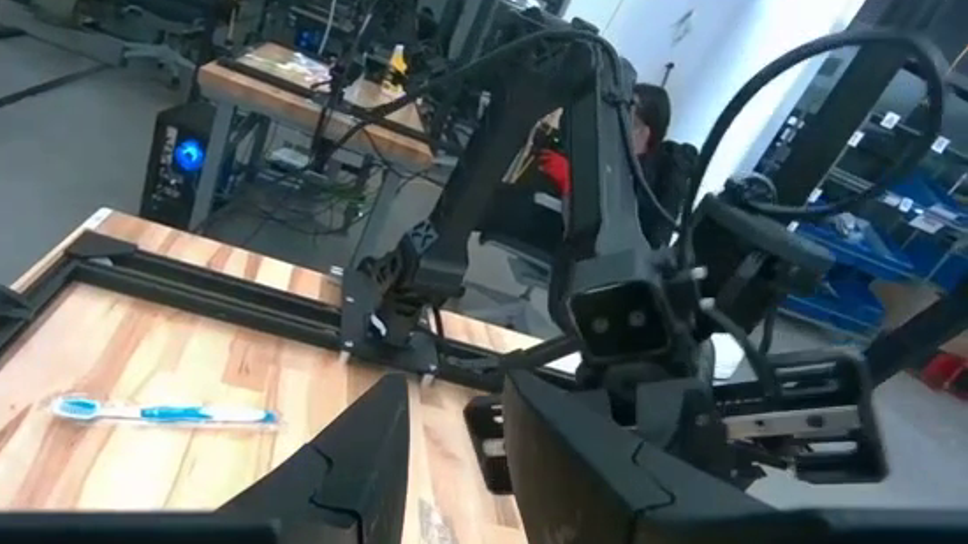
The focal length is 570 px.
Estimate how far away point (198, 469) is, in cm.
46.7
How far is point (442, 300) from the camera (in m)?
0.671
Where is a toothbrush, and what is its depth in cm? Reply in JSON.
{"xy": [76, 407], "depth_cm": 47.3}
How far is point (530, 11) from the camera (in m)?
0.505
